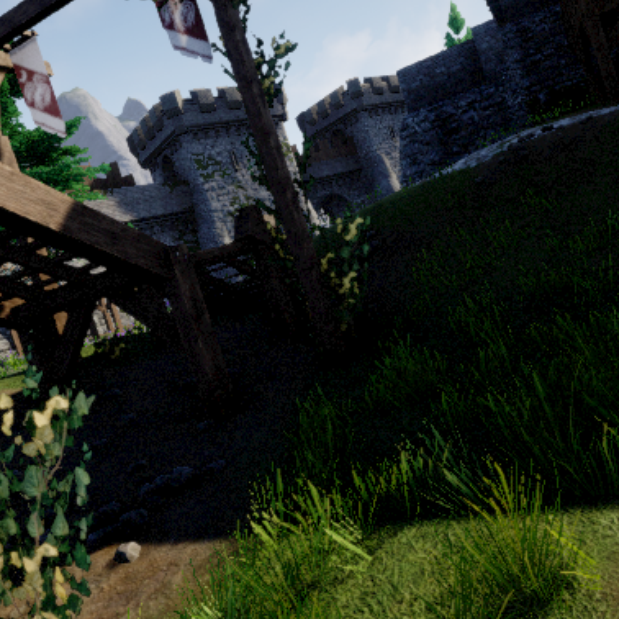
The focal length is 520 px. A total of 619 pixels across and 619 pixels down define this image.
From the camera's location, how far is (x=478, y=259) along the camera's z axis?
939 centimetres

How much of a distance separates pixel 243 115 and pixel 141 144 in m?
10.1

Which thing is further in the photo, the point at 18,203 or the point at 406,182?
the point at 406,182

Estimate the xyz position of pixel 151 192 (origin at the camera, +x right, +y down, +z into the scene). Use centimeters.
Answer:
(-1221, -948, 4149)

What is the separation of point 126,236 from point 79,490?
14.4 ft

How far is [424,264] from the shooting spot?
10.6m

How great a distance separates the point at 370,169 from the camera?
5439 cm

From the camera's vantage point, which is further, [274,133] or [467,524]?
[274,133]

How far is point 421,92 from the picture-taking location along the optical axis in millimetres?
20434

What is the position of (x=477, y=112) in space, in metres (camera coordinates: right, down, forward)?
(6.54, -7.70, 19.05)

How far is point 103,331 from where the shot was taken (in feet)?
125

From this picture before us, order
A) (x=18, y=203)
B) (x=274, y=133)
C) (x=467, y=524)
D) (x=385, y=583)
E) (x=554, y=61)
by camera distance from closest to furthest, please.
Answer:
(x=385, y=583)
(x=467, y=524)
(x=18, y=203)
(x=274, y=133)
(x=554, y=61)

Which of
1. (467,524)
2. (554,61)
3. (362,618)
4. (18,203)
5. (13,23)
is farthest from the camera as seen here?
(554,61)

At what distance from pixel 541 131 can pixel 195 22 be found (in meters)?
8.40

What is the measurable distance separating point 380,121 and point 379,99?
240 cm

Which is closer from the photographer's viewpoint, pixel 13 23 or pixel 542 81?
pixel 13 23

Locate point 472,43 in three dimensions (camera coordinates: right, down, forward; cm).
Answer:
(647, -1056, 1915)

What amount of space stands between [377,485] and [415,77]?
19970 millimetres

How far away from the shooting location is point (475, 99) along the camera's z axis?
19.1 m

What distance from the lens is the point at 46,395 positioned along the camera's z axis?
30.5 feet

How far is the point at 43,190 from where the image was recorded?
610 cm

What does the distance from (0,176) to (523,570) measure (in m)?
5.92

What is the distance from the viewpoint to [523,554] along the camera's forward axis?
287cm
